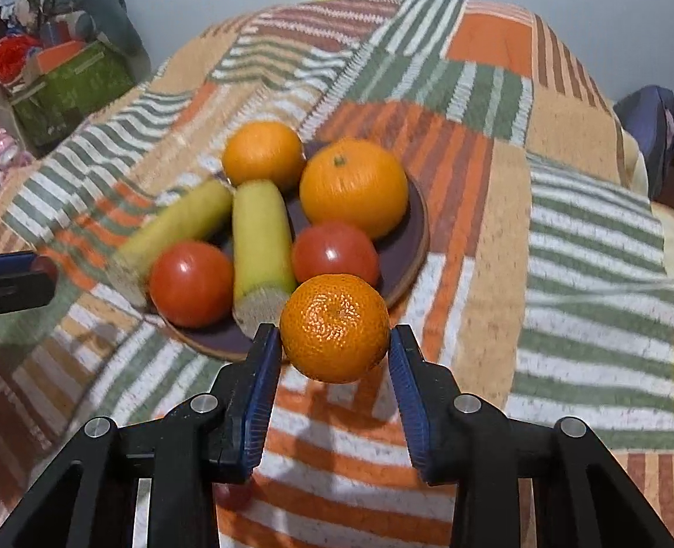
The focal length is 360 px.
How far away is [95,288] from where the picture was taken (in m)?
0.247

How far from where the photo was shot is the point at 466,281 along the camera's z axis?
20.2 centimetres

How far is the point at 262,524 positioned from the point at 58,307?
0.788 feet

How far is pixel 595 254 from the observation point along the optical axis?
0.205 meters

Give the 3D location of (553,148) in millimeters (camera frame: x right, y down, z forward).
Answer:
(227, -126, 312)

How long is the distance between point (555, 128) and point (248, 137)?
314mm

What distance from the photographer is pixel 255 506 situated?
0.443 ft

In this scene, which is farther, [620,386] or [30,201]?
[30,201]

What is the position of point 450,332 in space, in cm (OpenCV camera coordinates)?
(5.8, 3.1, 17.9)

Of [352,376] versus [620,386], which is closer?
[352,376]

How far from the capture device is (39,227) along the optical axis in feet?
0.978

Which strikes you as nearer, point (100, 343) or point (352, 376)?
point (352, 376)

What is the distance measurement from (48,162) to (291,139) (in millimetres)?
322

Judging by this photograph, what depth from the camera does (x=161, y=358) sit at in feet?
0.652

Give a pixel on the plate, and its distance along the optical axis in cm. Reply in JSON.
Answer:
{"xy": [414, 235], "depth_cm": 21.8}

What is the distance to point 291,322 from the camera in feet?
0.382

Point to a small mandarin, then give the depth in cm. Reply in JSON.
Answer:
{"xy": [335, 327], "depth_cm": 11.1}

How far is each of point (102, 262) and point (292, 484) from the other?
9.61 inches

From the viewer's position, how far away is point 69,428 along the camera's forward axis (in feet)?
0.529
